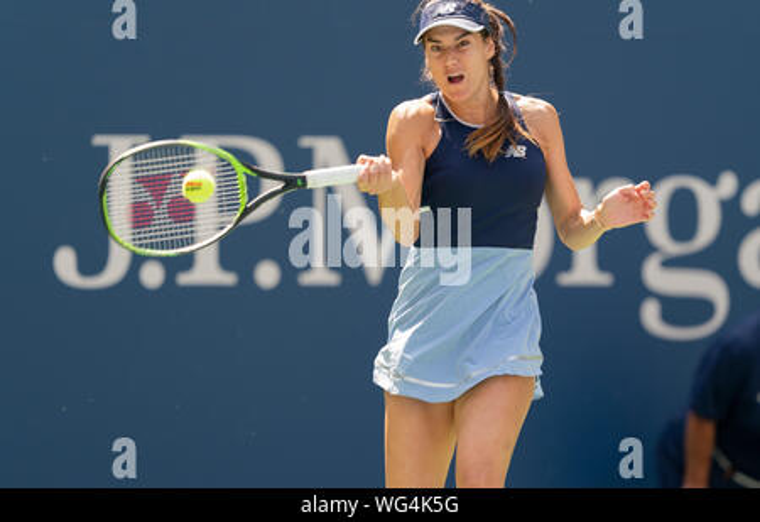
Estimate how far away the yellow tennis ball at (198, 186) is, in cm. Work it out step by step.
Edge pixels: (198, 169), (198, 203)
Actual span ≈ 8.6 cm
Apparent span = 203 - 169 = 34 px
Focal length ≈ 2410 px
Distance from the camera = focal length · actual span / apparent span = 2410 · 8.6 / 34 = 609.6 cm
